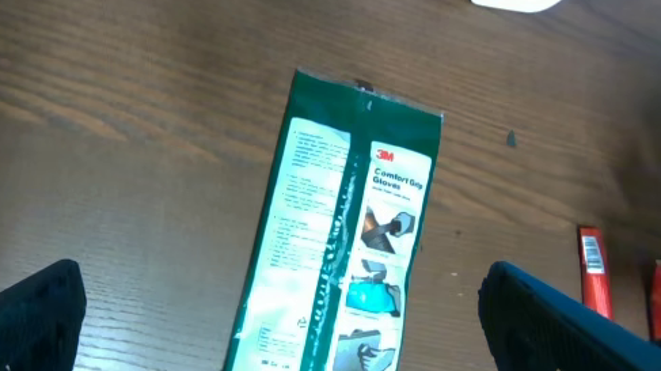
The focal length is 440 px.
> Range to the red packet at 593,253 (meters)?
approx. 0.409 meters
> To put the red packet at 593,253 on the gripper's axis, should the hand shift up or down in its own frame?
down
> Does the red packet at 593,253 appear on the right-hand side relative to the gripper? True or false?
true
